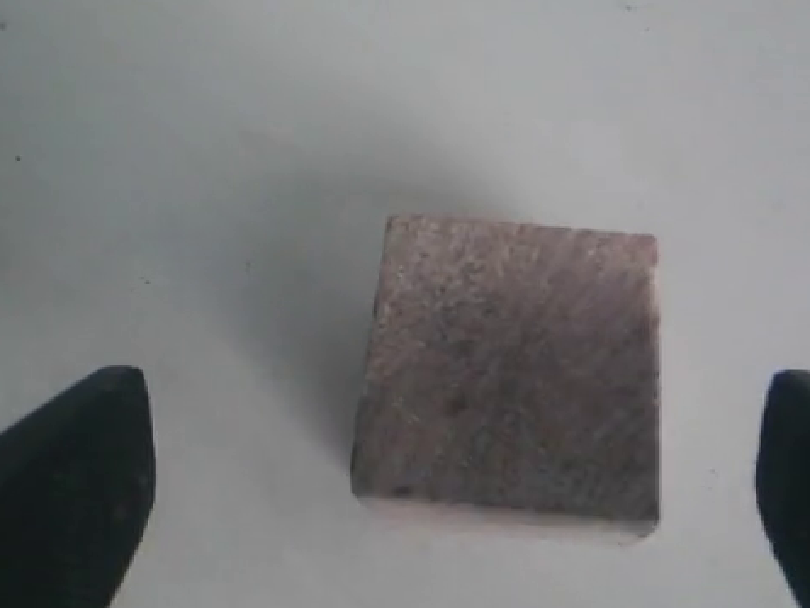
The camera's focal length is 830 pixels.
### What side-to-side motion aligns the claw with the small cube located at (511, 391) in millimeters? Just the number. Positive means right.
+10

### Moving forward 20 mm along where it's aimed, does the hand stay short of the small cube located at (511, 391)?
no

